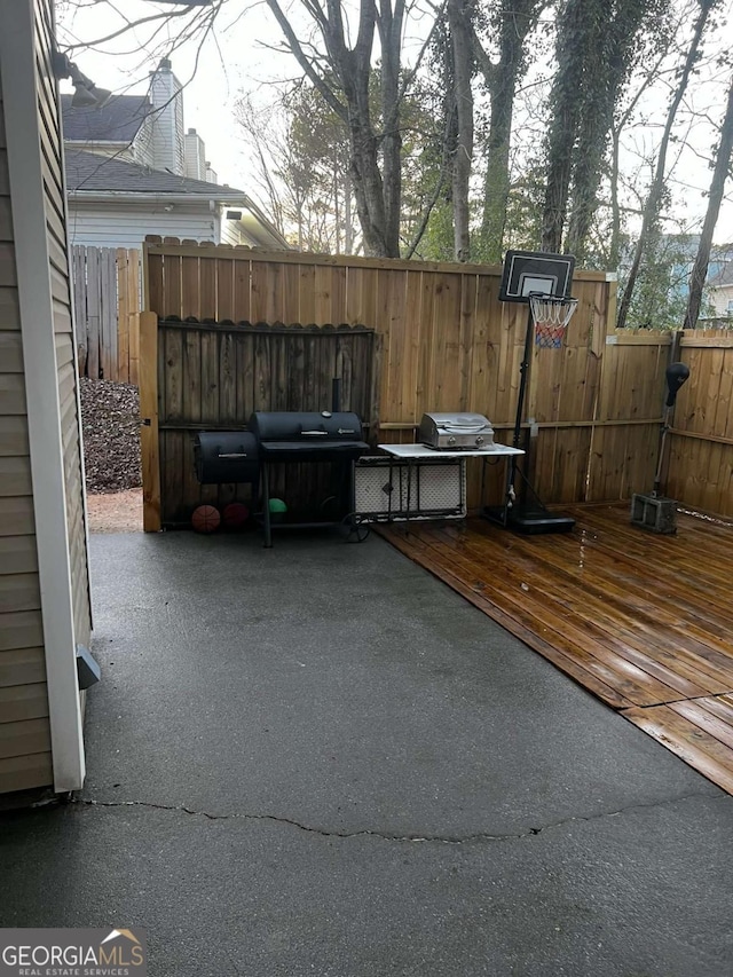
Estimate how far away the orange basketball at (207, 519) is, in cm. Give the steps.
Edge pixels: (191, 519), (221, 519)
True size ~ 21.8 cm
Size in the image = 221 - 191 = 30 px
Focal length ~ 710 px
Depth = focal length * true size / size in the image = 710 * 21.8 / 30 = 515.9 cm
